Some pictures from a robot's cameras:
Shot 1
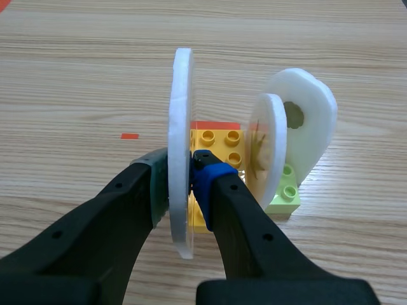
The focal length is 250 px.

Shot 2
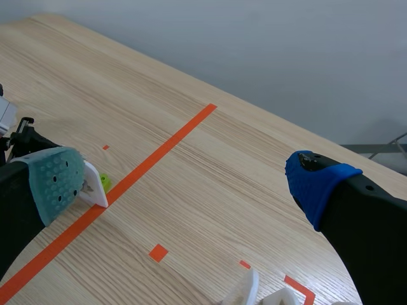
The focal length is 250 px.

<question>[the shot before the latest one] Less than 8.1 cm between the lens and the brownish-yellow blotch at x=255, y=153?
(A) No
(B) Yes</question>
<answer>(A)</answer>
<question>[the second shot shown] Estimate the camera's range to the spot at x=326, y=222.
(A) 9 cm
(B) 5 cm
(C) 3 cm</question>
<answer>(A)</answer>
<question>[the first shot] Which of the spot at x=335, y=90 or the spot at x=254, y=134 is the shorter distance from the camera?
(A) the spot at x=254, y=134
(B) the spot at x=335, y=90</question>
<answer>(A)</answer>
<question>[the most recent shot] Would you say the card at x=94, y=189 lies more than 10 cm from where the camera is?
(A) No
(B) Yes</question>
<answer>(B)</answer>
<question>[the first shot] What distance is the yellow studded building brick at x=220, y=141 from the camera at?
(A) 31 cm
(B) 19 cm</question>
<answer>(B)</answer>
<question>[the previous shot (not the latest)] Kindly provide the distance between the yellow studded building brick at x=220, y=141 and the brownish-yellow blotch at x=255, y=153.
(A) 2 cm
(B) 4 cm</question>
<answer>(B)</answer>
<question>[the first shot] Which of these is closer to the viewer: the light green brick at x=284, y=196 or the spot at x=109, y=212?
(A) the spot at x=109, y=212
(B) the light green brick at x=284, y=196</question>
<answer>(A)</answer>
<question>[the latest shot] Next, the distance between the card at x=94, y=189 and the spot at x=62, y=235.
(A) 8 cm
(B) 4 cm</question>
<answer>(A)</answer>
